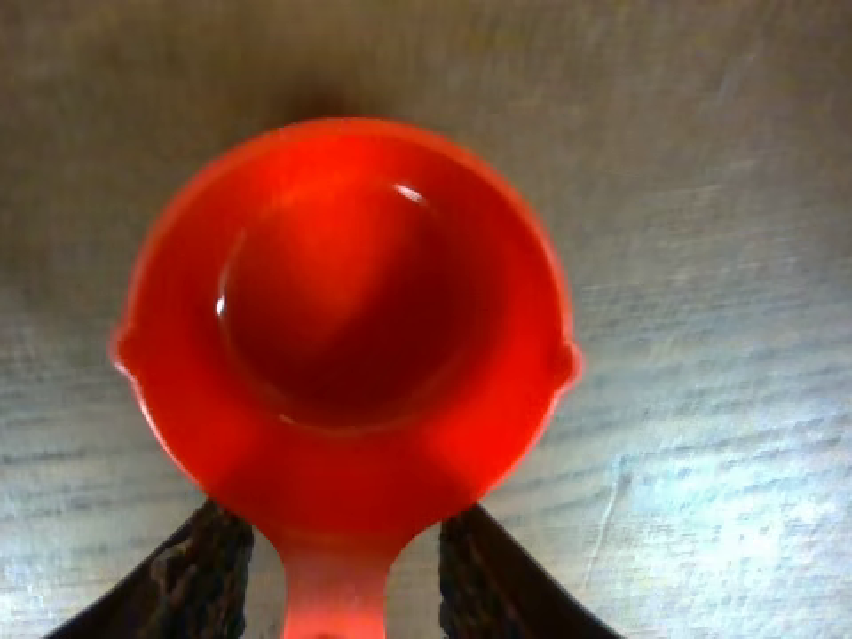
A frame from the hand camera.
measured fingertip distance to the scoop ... 1 in
